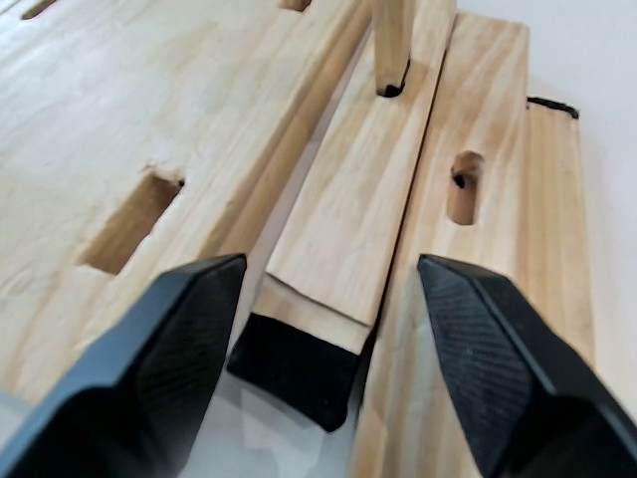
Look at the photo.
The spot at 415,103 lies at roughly 4.8 inches from the camera.
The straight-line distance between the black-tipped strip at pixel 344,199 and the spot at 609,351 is 4.1 inches.
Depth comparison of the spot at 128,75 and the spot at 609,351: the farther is the spot at 128,75.
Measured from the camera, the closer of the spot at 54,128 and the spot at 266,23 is the spot at 54,128.
